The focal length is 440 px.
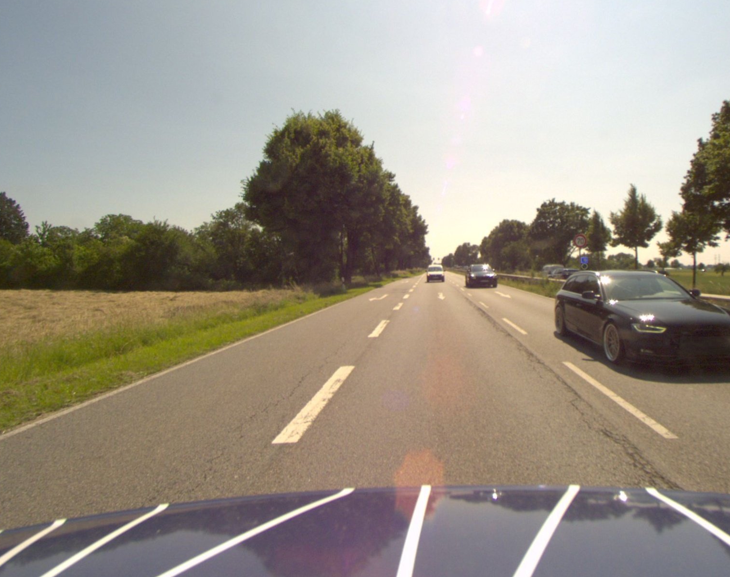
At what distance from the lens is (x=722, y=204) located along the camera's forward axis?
2236 centimetres

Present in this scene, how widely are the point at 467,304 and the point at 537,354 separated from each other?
10506 millimetres

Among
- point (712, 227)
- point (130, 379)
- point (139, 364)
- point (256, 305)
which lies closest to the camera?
point (130, 379)

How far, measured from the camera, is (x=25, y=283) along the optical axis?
2387 inches

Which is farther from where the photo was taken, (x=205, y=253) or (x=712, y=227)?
(x=205, y=253)

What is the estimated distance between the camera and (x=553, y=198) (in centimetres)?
6274

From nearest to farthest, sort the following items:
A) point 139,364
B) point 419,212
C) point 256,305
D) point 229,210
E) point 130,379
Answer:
point 130,379 → point 139,364 → point 256,305 → point 229,210 → point 419,212

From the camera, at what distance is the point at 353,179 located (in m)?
29.2

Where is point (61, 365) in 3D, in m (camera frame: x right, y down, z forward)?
(-5.18, 1.33, 8.61)

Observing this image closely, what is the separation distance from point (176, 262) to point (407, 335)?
50.4m

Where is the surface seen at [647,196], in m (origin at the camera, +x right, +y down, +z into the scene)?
(30.11, -9.70, 42.12)

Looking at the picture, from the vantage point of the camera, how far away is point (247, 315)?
15.7 m

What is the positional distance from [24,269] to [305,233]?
153ft

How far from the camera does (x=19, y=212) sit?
78.3 m

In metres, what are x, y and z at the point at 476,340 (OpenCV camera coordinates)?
(2.57, 1.17, 9.68)

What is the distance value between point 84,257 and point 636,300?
236 ft

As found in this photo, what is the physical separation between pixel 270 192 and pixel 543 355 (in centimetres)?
2678

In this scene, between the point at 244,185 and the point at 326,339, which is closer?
the point at 326,339

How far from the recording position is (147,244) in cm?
5447

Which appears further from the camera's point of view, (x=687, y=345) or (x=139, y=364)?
(x=139, y=364)

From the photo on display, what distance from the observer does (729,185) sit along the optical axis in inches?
804

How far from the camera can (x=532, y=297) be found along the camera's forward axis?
67.4ft

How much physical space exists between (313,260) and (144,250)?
1148 inches
